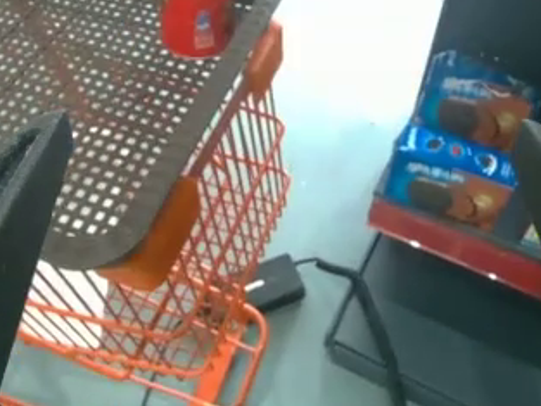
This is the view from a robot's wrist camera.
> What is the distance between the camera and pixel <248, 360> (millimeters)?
1021 millimeters
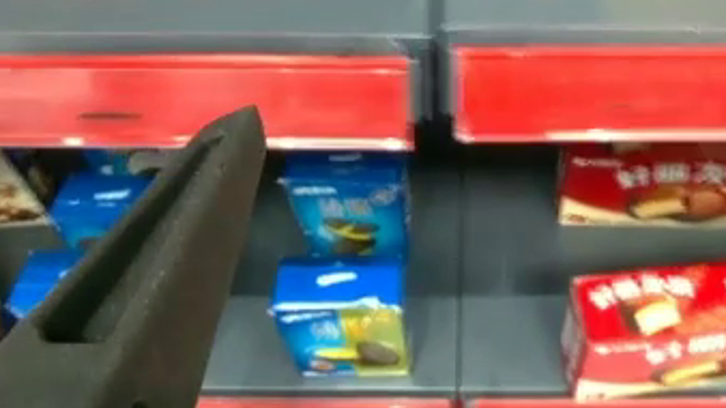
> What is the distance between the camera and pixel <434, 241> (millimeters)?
666 millimeters
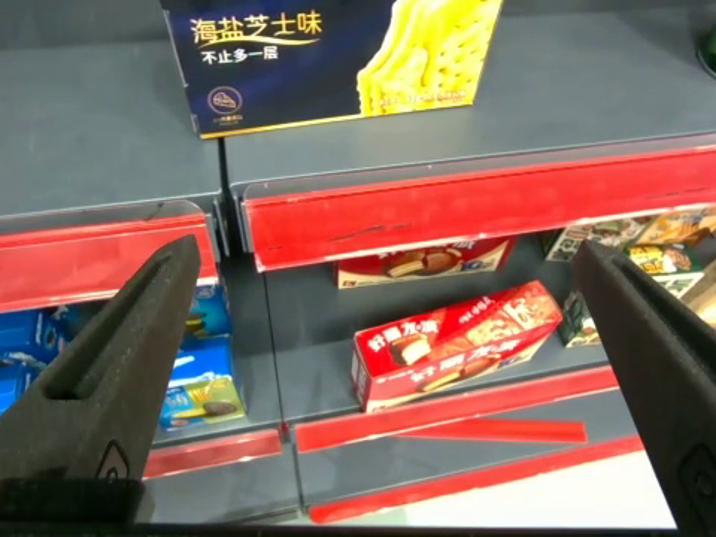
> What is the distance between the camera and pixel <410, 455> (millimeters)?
887 millimeters
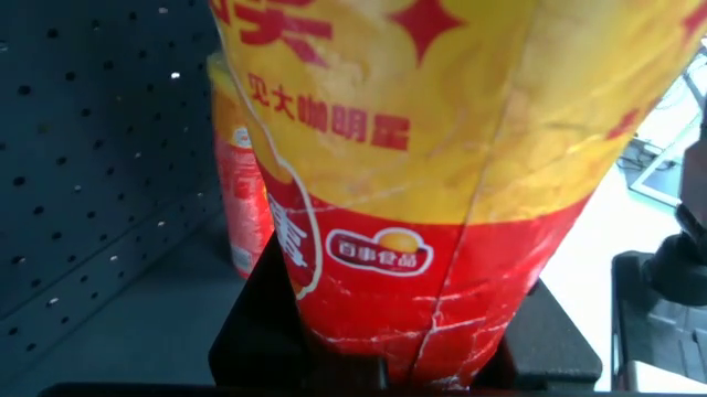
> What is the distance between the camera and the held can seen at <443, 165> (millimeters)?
41 millimeters
